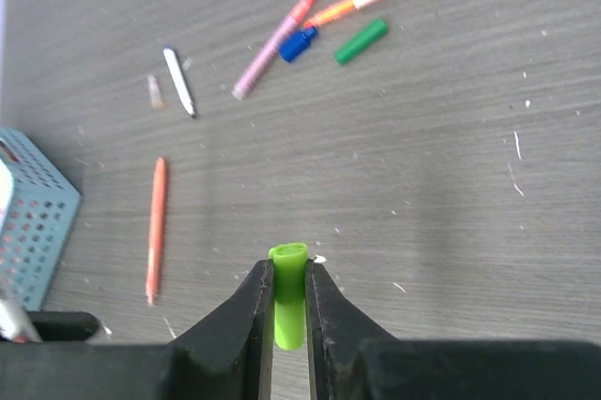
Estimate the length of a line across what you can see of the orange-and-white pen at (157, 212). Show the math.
Physical span ≈ 14.4 cm
Endpoints: (150, 303), (162, 158)
Span in pixels = √((162 - 150)² + (303 - 158)²) = 145 px
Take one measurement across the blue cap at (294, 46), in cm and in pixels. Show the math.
Physical span ≈ 3.3 cm
Endpoints: (283, 58), (314, 26)
Span in pixels = √((314 - 283)² + (58 - 26)²) = 45 px
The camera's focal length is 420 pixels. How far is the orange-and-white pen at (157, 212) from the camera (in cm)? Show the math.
Distance = focal length · physical span / span in pixels = 420 · 14.4 / 145 = 41.7 cm
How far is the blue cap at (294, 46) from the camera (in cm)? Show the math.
Distance = focal length · physical span / span in pixels = 420 · 3.3 / 45 = 30.8 cm
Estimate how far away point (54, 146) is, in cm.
54.8
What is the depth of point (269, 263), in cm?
14.0
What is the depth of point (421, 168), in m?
0.280
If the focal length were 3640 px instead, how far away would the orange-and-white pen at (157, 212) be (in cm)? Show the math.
Distance = focal length · physical span / span in pixels = 3640 · 14.4 / 145 = 361.5 cm
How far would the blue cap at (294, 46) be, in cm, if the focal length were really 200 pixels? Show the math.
Distance = focal length · physical span / span in pixels = 200 · 3.3 / 45 = 14.7 cm
